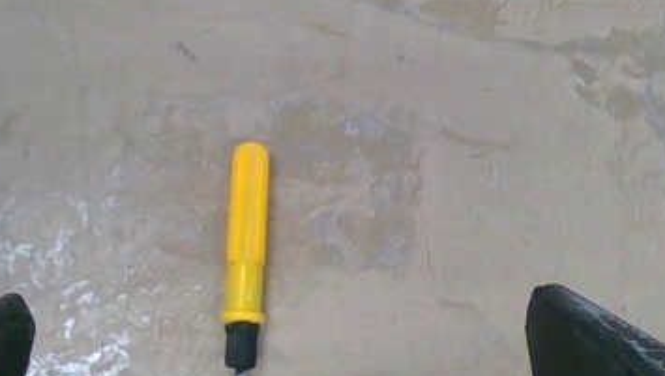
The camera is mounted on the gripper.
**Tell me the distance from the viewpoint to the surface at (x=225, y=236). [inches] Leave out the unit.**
14.2

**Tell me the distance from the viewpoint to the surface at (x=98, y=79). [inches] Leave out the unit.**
14.9

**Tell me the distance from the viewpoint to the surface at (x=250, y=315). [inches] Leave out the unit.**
13.2

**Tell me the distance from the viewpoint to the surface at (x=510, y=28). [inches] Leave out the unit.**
16.0

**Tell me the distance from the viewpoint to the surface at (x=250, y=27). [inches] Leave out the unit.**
15.5

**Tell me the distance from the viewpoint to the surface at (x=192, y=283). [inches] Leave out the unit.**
13.9

